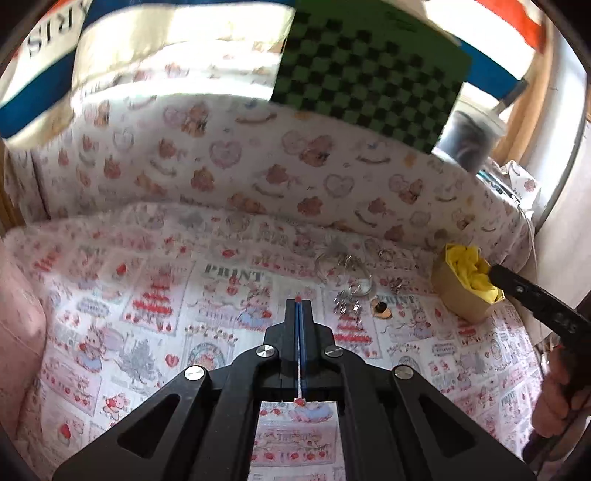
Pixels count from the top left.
* **camera depth of the spot at (289, 219):** 28.2 centimeters.
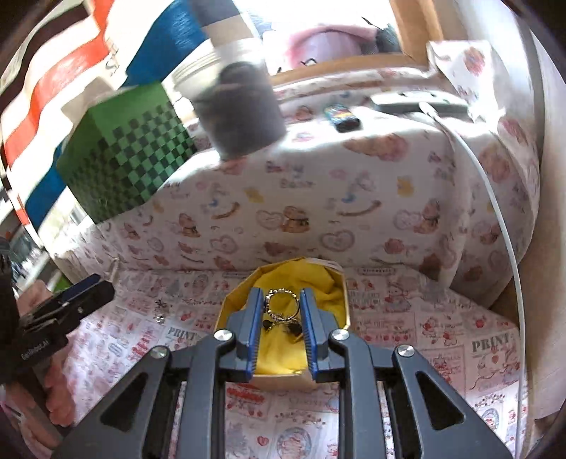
* **camera depth of the spot at (198, 315):** 24.8 centimeters.
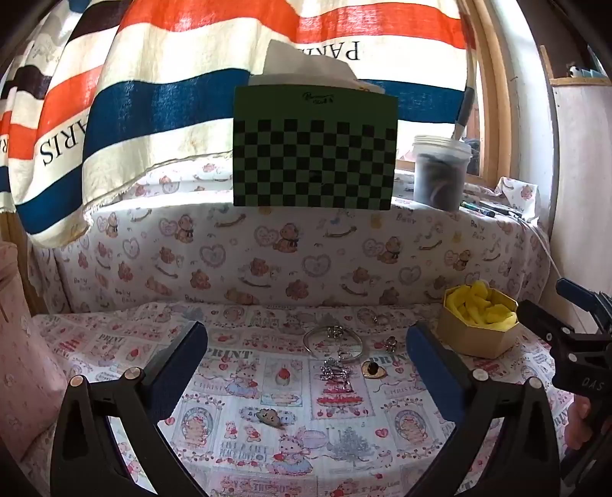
* **camera depth of the spot at (310, 413):** 16.2 centimeters.
